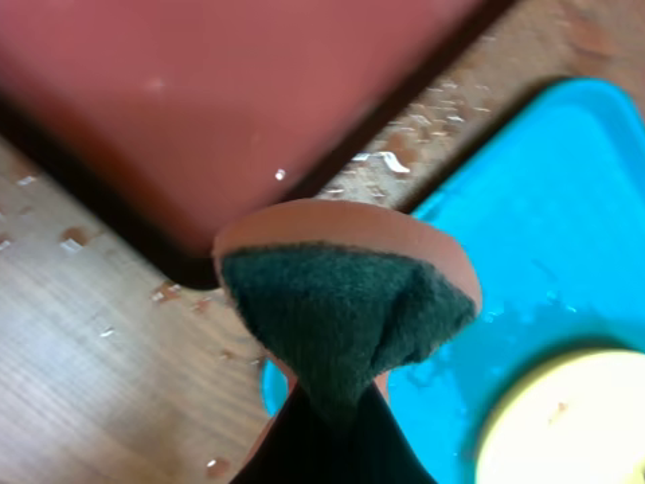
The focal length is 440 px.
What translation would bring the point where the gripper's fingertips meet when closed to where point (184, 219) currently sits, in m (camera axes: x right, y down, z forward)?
(-0.077, -0.046, 0.147)

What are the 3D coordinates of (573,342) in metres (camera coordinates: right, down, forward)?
(0.190, 0.076, 0.323)

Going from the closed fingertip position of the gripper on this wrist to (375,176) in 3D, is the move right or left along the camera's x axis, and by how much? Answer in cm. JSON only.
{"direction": "right", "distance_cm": 3.1}

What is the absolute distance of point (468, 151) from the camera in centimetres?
27.3

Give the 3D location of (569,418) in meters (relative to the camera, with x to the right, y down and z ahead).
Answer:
(0.194, 0.139, 0.336)

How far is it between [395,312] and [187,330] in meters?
0.216

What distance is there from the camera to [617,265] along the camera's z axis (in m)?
0.313

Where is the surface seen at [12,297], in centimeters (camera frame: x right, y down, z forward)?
(-17.1, 3.1, 24.2)

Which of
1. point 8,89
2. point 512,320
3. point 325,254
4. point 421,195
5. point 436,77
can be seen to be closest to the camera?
point 325,254

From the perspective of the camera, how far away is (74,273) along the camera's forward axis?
0.245m

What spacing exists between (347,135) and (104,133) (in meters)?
0.127

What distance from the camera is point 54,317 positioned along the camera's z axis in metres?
0.250

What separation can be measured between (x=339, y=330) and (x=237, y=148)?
181 millimetres

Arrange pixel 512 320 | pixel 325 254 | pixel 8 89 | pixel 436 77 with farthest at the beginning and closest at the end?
1. pixel 512 320
2. pixel 436 77
3. pixel 8 89
4. pixel 325 254

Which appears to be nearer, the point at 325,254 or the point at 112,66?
the point at 325,254

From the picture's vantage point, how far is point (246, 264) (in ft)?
0.256

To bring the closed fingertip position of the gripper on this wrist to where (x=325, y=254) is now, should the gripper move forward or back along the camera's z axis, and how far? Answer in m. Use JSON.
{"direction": "back", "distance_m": 0.019}

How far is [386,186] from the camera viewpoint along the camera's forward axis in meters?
0.268

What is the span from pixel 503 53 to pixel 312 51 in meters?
0.119

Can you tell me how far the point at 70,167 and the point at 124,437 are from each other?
0.171 meters

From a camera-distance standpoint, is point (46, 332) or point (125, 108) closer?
point (125, 108)

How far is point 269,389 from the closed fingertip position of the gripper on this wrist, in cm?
20.0

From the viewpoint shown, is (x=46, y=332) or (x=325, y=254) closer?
(x=325, y=254)

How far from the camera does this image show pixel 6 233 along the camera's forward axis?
0.233 meters

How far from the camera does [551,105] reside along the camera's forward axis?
10.51 inches

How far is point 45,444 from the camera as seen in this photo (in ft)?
0.878

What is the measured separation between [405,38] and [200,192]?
0.141 metres
